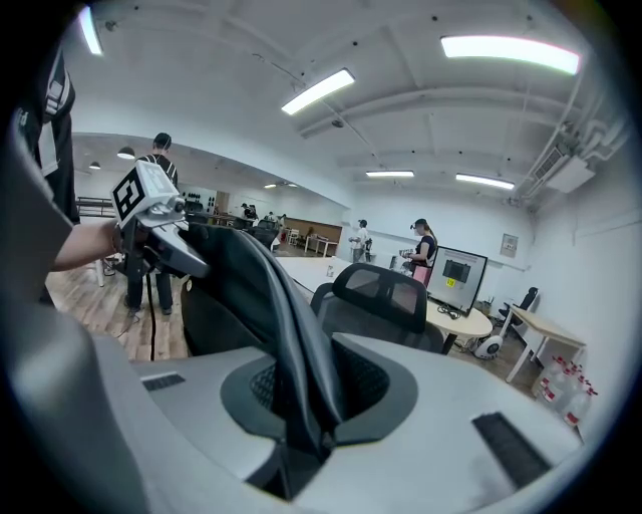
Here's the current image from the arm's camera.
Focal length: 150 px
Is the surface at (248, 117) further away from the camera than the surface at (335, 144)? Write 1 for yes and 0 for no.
0
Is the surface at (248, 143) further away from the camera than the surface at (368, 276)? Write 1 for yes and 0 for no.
1
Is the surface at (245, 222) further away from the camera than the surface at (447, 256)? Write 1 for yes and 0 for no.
1
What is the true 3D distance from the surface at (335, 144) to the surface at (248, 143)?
Around 2.27 m.
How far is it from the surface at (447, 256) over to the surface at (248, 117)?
Straight line: 4.12 m.
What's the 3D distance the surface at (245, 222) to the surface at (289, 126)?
It comes to 2.82 m.
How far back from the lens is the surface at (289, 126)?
Around 3.09 m.
